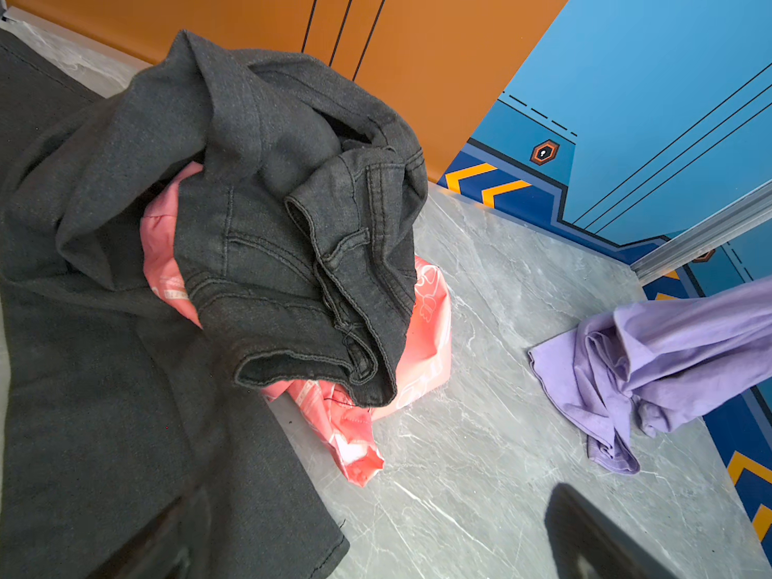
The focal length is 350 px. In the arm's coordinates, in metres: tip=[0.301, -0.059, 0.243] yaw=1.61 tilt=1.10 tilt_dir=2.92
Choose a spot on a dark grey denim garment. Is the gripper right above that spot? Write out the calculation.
Dark grey denim garment: pixel (246, 216)
Spot straight below the gripper: (253, 533)
Error right in the picture ~ -0.053 m
Error up in the picture ~ 0.182 m
Picture right, in the arm's axes = (cos(yaw), sin(yaw)) = (cos(1.61), sin(1.61)) = (-0.039, 0.999)
Picture up, in the arm's axes = (-sin(yaw), cos(yaw)) = (-0.999, -0.039)
Move = error right * picture right + error up * picture up = -0.053 * (-0.039, 0.999) + 0.182 * (-0.999, -0.039) = (-0.180, -0.060) m
Goal = tip + move = (0.301, -0.059) + (-0.180, -0.060) = (0.121, -0.119) m
Distance to move = sqrt((-0.180)**2 + (-0.060)**2) = 0.190 m
Lined up (within 0.02 m)? 0.190 >= 0.02, so no
